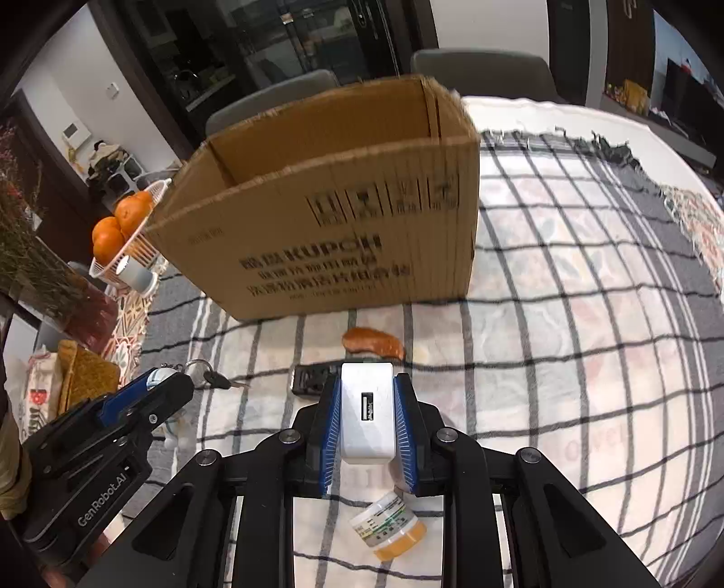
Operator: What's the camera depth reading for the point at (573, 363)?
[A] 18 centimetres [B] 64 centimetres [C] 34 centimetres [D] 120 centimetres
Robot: A
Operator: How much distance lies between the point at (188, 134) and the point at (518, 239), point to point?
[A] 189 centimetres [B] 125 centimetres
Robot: A
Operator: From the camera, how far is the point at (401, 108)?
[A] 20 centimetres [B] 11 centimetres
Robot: A
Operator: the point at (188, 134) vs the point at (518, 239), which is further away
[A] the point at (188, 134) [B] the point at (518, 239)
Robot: A
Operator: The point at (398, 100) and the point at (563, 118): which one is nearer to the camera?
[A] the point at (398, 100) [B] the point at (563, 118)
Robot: A
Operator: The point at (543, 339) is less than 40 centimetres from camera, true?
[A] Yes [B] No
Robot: A
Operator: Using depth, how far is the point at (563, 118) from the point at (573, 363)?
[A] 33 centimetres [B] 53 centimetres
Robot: B
